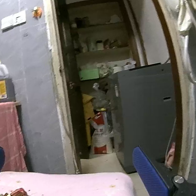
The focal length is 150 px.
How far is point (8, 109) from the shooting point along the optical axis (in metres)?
0.595

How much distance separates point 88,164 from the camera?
144.9 cm

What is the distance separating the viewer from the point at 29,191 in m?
0.313

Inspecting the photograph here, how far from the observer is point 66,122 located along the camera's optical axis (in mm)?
761

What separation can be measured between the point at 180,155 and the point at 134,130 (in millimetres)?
425

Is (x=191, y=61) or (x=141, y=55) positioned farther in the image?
(x=141, y=55)

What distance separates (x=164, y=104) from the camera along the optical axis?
113.1cm

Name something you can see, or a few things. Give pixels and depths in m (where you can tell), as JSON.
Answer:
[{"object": "grey appliance", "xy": [145, 108], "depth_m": 1.119}, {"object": "open doorway", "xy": [106, 72]}]

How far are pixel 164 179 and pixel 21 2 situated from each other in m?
1.033

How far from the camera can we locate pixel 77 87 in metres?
1.598

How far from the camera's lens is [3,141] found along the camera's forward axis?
51.8 cm

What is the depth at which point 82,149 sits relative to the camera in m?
1.573

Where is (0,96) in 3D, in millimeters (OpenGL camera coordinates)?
(-495, 12, -647)

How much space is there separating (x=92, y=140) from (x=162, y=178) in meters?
1.667

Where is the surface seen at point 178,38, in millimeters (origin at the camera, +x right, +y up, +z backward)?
(480, 341, -726)

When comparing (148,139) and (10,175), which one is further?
(148,139)

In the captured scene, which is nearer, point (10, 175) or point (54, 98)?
point (10, 175)

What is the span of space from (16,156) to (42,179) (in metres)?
0.308
